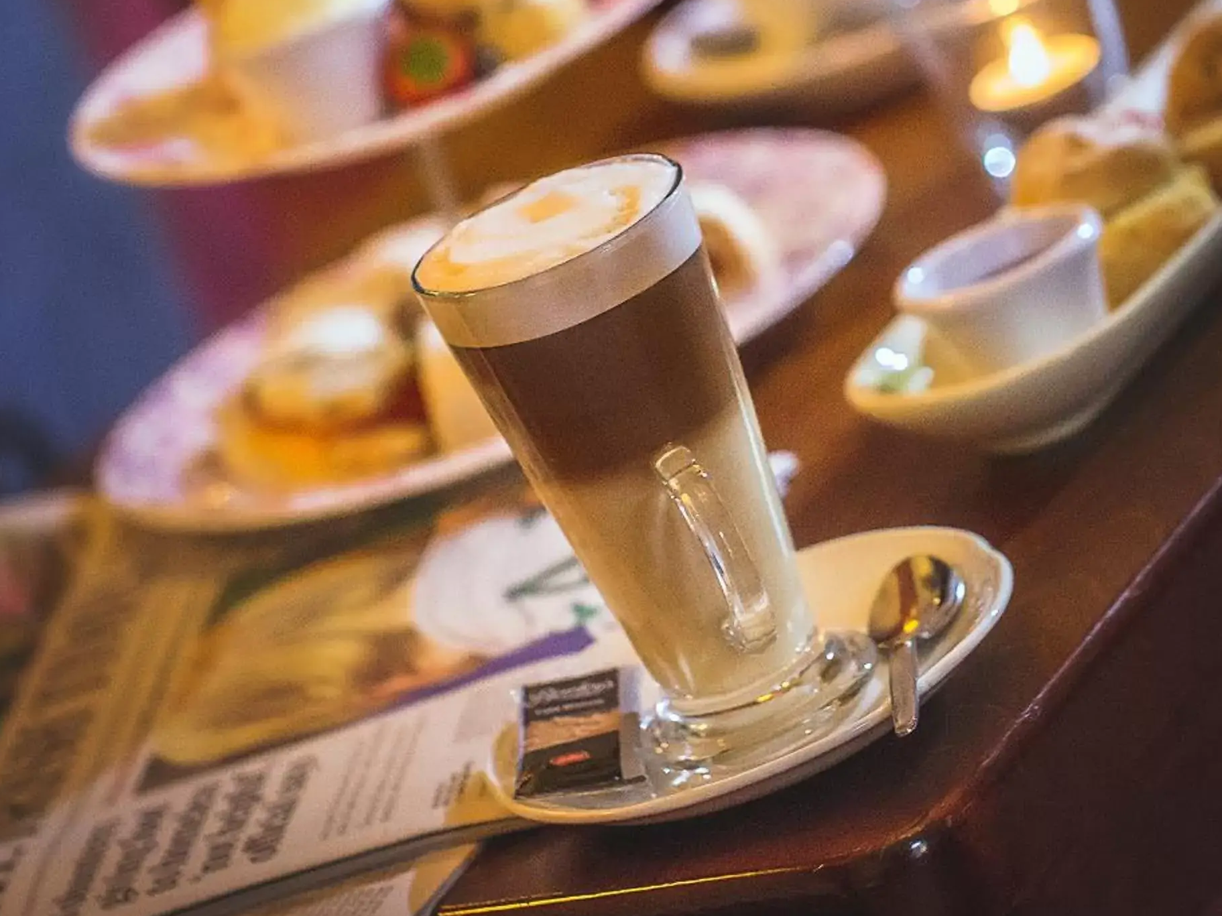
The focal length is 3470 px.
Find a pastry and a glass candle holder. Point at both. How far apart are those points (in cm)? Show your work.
Pastry: pixel (313, 448), depth ≈ 111.6 cm
Glass candle holder: pixel (1014, 36), depth ≈ 111.6 cm
Offset in the image plane ≈ 26.2 cm
Depth offset = 111.6 - 111.6 = 0.0 cm
Straight-line distance = √(offset in the image plane² + depth offset²) = √(26.2² + 0.0²) = 26.2 cm
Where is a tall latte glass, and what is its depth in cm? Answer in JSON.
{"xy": [642, 440], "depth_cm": 86.4}
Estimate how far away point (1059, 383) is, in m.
0.94
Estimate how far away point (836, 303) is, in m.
1.10
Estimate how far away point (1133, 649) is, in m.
0.89
